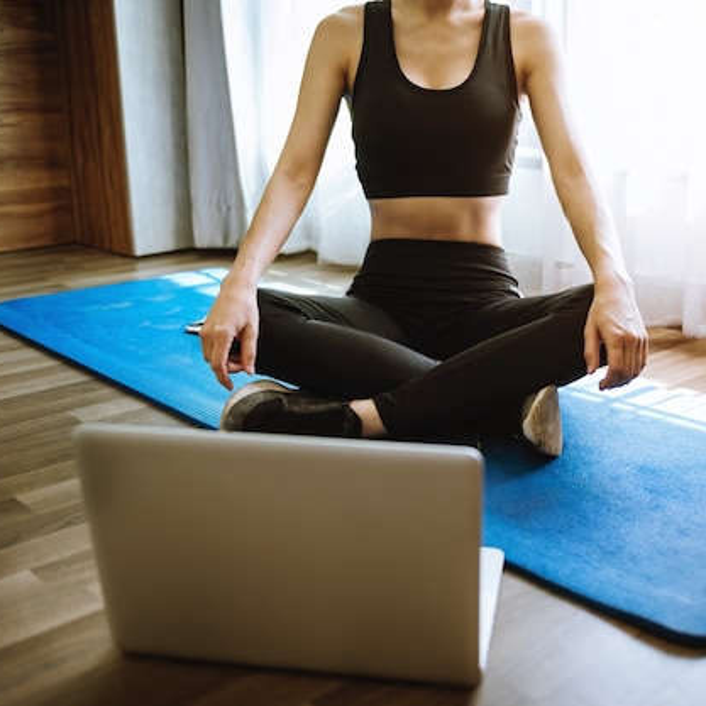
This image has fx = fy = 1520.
Prompt: How far away does the blue yoga mat near (591, 507) sit from the point where this was shot in feet? Leave out the unit.
Response: 7.9

Prompt: If I drew a straight line from the gray sneaker near (286, 412) to the blue yoga mat near (591, 507), how long would it be in feet? Leave out the unit.
Response: 1.7

Prompt: For the surface at (666, 9) and the gray sneaker near (286, 412), whose distance to the camera is larger?
Response: surface at (666, 9)

Prompt: Distance between the surface at (522, 388) and the black leggings near (427, 337) please
Report lengths in feet. Leave out the unit.
Response: 0.9

